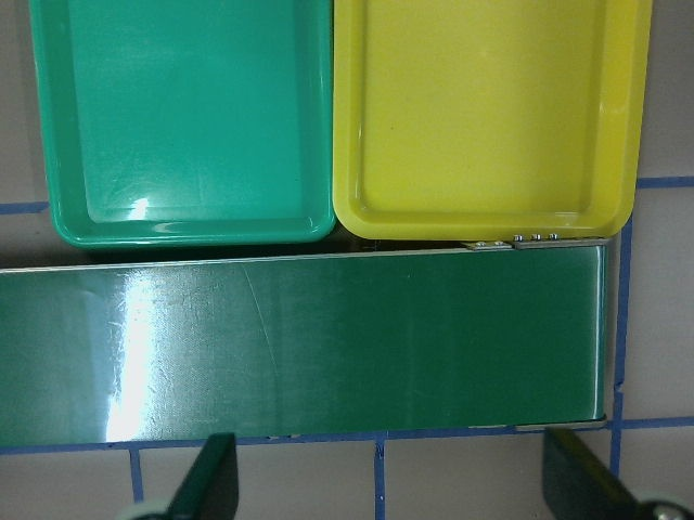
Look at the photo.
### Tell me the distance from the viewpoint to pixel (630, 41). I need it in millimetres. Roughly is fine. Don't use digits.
four hundred twenty-two millimetres

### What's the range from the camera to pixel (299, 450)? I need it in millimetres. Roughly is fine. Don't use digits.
five hundred two millimetres

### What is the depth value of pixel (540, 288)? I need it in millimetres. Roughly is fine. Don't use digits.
four hundred eight millimetres

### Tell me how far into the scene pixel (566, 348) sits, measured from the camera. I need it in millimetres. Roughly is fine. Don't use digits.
four hundred sixteen millimetres

